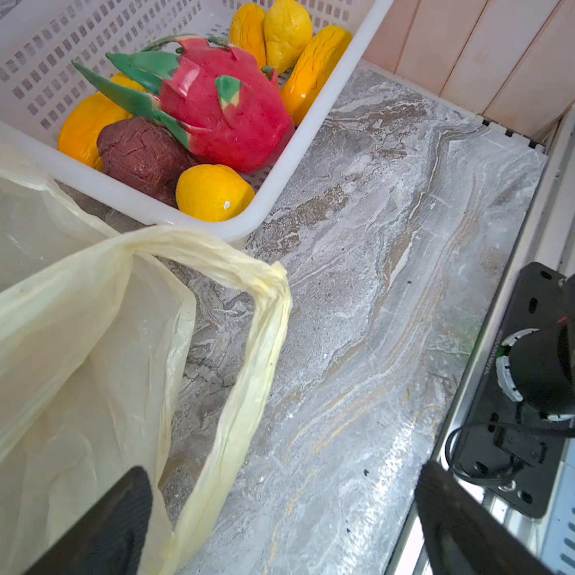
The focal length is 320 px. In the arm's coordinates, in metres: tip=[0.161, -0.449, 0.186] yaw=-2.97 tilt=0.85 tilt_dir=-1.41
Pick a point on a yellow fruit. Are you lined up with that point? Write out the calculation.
Yellow fruit: pixel (287, 22)
Where the gripper would land if lowered straight down: (277, 453)
Error right in the image ≈ 0.013 m
Error up in the image ≈ 0.390 m
Image right, in the arm's axes = (cos(yaw), sin(yaw)) = (cos(-2.97), sin(-2.97)) = (-0.985, -0.171)
Image up, in the arm's axes = (-sin(yaw), cos(yaw)) = (0.171, -0.985)
Move = error right · image right + error up · image up = 0.013 · (-0.985, -0.171) + 0.390 · (0.171, -0.985) = (0.054, -0.386) m
Goal = tip + move = (0.161, -0.449) + (0.054, -0.386) = (0.215, -0.835) m
Length of the move = √(0.054² + (-0.386)²) = 0.390 m
Lined up (within 0.02 m)? 0.390 ≥ 0.02, so no
